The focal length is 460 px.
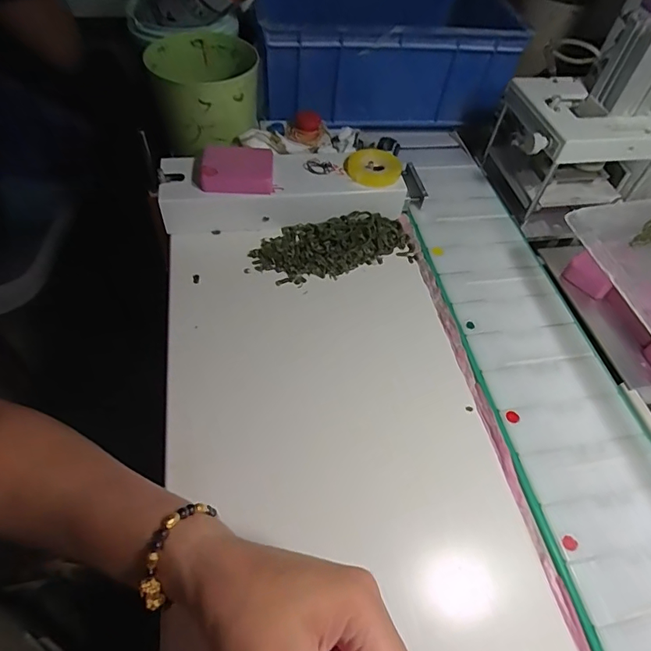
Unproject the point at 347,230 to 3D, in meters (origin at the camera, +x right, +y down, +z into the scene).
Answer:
(0.024, -0.101, 0.489)

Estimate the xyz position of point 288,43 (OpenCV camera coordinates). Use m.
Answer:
(-0.043, -0.328, 0.533)

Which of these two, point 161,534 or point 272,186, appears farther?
point 272,186

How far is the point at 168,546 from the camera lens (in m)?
0.230

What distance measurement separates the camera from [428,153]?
2.071ft

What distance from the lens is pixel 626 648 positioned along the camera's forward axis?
28.5 centimetres

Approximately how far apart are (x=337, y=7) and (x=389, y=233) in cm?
43.0

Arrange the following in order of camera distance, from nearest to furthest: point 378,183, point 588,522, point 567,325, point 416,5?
point 588,522
point 567,325
point 378,183
point 416,5

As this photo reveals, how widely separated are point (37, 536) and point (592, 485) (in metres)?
0.381

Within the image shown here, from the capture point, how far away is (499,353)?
0.412 metres

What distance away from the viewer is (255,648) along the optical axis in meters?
0.187

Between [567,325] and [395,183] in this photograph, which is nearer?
[567,325]

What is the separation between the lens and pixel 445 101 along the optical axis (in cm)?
63.1

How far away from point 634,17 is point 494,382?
397 mm

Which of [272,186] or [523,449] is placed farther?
[272,186]

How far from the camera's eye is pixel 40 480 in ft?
0.868

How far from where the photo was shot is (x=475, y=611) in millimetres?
700

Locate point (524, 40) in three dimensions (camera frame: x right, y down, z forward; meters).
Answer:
(0.247, -0.352, 0.567)

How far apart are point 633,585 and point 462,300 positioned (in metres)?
0.255

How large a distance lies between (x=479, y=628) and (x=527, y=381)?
0.507 metres

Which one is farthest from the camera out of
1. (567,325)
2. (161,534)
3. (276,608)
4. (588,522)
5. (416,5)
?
(416,5)

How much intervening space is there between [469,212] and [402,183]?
0.323 feet

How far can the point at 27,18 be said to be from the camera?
63.4 cm
